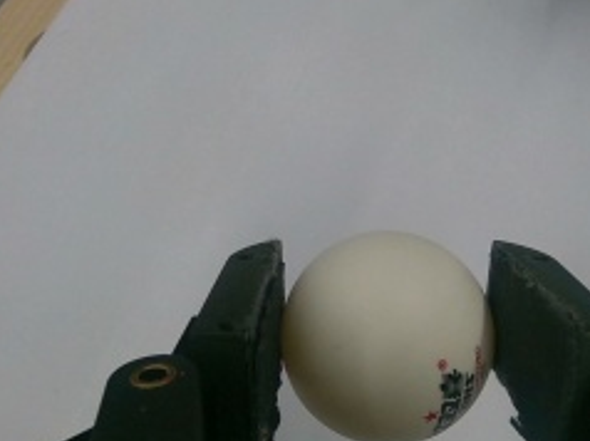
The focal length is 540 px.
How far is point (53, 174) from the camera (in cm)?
35.1
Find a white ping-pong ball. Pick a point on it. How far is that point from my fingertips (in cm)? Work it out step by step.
Where the fingertips would meet: at (385, 286), depth ≈ 11.4 cm
White ping-pong ball: at (385, 318), depth ≈ 7.6 cm
Forward = object depth - fingertip depth = 7.6 - 11.4 = -3.8 cm
Right of the fingertips ≈ -0.3 cm
Down from the fingertips ≈ 0.2 cm
Straight-line distance = sqrt(forward^2 + right^2 + down^2) = sqrt((-3.8)^2 + (-0.3)^2 + 0.2^2) = 3.8 cm
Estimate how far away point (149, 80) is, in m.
0.375
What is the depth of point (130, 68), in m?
0.384
